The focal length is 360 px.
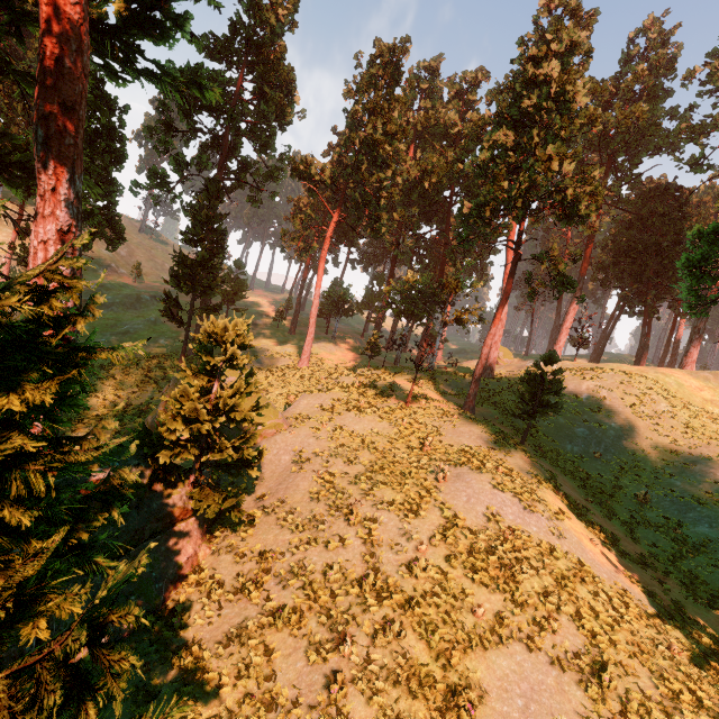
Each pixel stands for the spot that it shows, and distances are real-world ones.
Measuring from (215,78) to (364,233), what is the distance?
125 feet

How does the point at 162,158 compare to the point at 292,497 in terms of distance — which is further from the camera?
the point at 162,158

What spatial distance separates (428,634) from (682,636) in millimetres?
9382

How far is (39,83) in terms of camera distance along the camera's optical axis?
33.8 ft

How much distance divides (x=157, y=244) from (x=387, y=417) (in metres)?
79.8

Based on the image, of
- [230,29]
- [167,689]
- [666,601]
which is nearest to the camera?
[167,689]

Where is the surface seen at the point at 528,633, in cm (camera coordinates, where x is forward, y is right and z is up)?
(1036, 487, -788)

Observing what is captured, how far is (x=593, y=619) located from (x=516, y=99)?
88.5 feet

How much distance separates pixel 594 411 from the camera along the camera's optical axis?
27250mm

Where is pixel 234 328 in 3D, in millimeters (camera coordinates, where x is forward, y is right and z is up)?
(12727, -4434, 1094)

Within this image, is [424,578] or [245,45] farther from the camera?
[245,45]

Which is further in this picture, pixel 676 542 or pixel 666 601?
pixel 676 542

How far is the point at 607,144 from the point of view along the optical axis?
131ft

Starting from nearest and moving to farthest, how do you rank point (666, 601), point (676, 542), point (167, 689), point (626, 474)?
1. point (167, 689)
2. point (666, 601)
3. point (676, 542)
4. point (626, 474)

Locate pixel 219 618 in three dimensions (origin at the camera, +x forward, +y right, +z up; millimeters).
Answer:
(10656, -4146, -7676)

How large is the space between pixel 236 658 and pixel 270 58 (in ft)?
142

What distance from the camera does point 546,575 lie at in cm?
1173

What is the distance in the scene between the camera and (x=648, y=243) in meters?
41.3

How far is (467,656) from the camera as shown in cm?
964

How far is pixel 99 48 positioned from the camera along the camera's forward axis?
18172mm

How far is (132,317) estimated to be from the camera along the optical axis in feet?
140

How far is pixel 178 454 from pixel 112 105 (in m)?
31.5

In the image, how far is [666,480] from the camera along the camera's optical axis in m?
22.1
